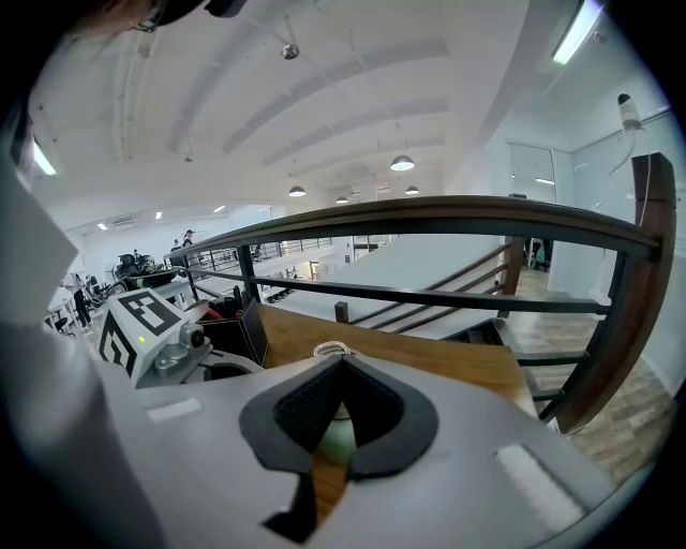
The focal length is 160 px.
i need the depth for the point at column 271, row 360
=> 1.0 feet
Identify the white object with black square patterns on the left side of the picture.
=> It is a white block-like piece printed with black-and-white fiducial markers.
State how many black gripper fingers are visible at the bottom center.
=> Two
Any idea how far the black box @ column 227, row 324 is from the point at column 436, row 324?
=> 7.6 feet
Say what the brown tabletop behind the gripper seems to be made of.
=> Wood
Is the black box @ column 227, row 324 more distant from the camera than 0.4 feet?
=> Yes
